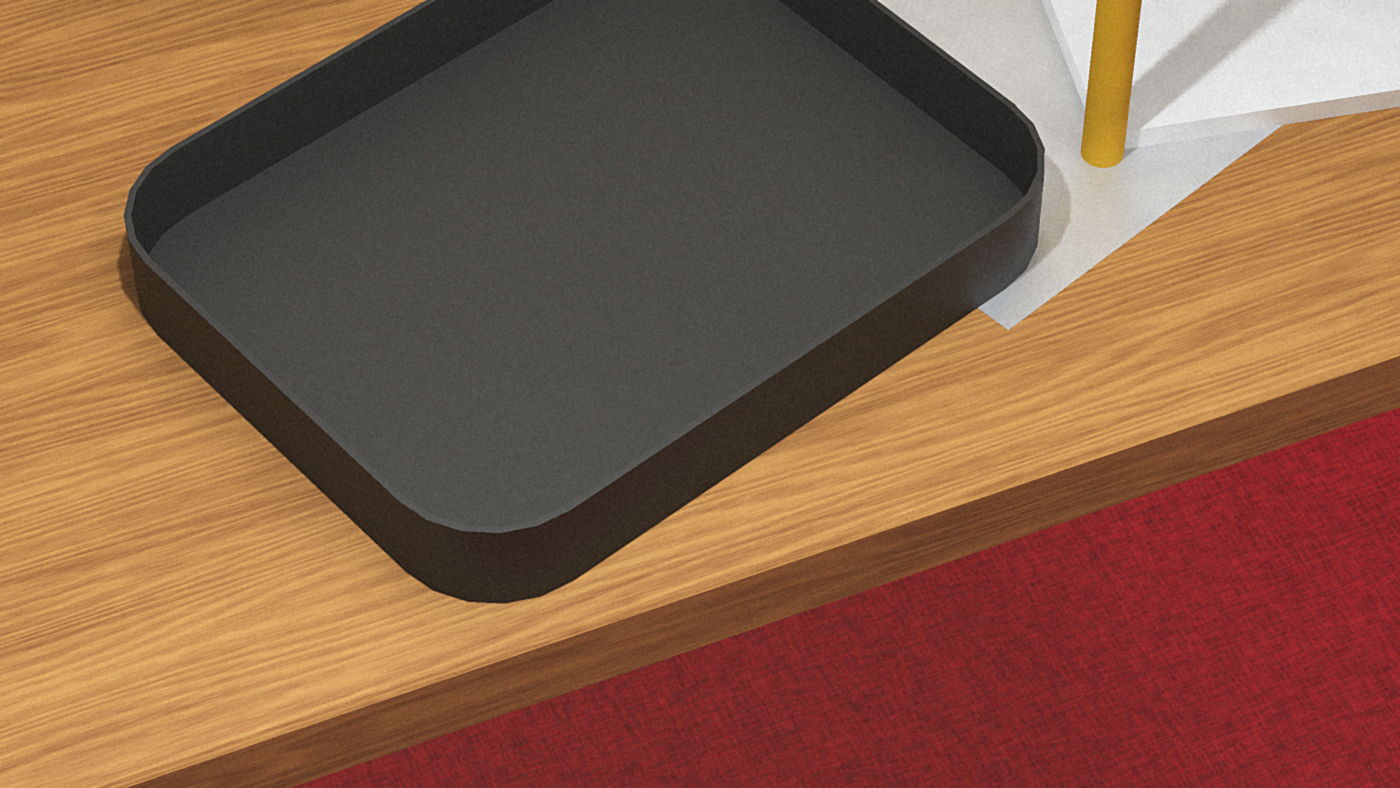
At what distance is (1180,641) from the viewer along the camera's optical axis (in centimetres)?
223.2

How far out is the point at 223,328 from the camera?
110.8 centimetres

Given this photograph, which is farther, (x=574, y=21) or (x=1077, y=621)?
(x=1077, y=621)

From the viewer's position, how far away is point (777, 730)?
2190 mm

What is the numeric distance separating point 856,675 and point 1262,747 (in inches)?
9.45

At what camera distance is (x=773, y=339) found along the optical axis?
1144mm

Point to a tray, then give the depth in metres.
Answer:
[576, 258], 1.166 metres

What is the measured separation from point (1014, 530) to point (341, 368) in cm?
20.9

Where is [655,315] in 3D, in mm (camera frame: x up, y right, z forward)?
(24, -14, 1150)

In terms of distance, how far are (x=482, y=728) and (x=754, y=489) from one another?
3.623 feet

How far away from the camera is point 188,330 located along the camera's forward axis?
44.33 inches

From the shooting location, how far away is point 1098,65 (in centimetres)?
116.5

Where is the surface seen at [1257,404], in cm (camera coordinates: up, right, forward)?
(-0.3, 16.8, 113.4)

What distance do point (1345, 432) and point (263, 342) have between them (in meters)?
1.311

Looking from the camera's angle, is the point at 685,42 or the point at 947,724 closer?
the point at 685,42

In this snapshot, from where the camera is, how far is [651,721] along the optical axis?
2194 mm

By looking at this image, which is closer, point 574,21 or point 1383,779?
point 574,21

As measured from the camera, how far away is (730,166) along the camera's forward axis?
119.2 centimetres
